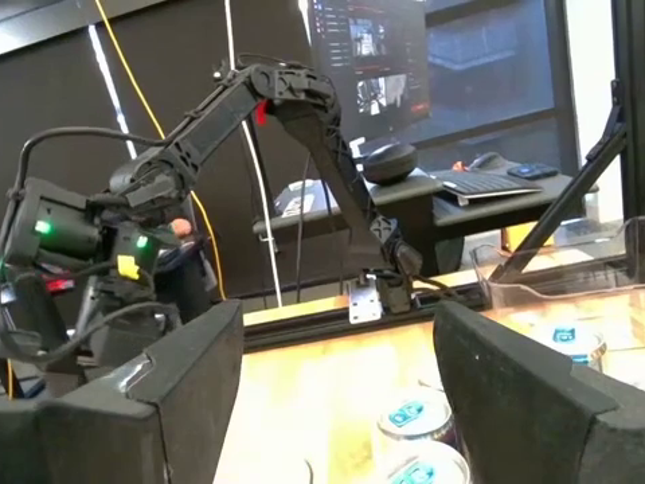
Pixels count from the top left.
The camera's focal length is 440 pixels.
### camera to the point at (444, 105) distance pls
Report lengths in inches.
Roughly 127 in

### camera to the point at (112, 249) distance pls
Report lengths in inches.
Roughly 15 in

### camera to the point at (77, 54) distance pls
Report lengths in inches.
Roughly 113 in

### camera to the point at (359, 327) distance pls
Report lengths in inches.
Roughly 28 in

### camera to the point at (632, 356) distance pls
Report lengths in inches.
Roughly 21 in

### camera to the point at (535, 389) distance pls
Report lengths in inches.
Roughly 3 in

